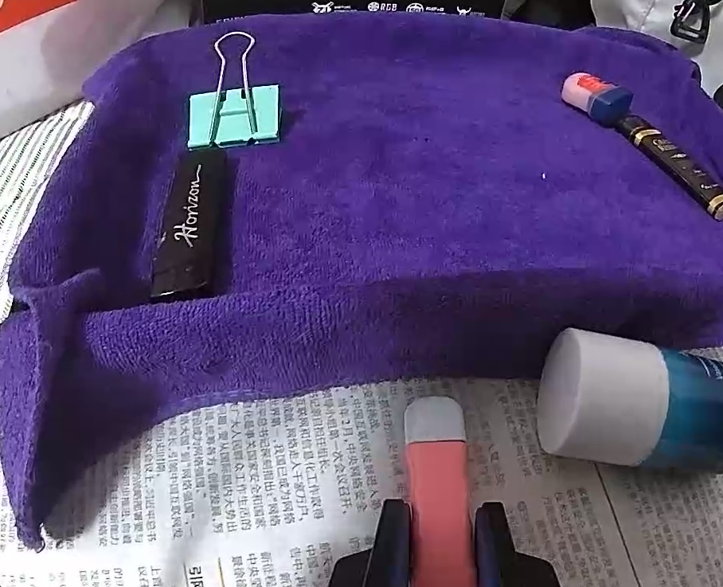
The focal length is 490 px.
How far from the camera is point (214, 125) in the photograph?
207 mm

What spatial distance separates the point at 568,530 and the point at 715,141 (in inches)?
9.63

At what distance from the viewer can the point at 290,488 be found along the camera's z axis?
0.124 m

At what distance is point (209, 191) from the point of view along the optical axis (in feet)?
0.581

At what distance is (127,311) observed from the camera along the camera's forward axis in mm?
114

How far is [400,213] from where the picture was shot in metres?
0.184

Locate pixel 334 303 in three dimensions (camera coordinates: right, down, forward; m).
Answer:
(-0.006, 0.002, 0.116)

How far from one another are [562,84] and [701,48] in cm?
11.7

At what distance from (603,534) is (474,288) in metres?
0.079

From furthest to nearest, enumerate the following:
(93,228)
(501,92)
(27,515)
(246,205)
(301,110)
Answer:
1. (501,92)
2. (301,110)
3. (246,205)
4. (93,228)
5. (27,515)

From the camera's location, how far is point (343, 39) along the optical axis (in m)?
0.249

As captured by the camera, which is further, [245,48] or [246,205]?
[245,48]

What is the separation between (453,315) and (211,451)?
77mm

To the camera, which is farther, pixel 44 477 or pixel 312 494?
pixel 312 494

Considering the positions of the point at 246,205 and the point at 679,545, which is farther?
the point at 246,205

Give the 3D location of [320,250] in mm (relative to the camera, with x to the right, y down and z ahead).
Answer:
(-15, -15, 172)

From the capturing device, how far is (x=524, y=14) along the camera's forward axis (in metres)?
0.350

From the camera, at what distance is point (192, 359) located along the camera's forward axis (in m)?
0.121

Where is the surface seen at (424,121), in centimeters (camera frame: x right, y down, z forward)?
(2.8, -8.5, 22.7)

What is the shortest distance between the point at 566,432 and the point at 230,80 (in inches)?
9.29

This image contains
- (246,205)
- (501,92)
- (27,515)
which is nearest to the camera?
(27,515)

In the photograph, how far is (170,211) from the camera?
0.171 meters

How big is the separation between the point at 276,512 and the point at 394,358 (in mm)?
53
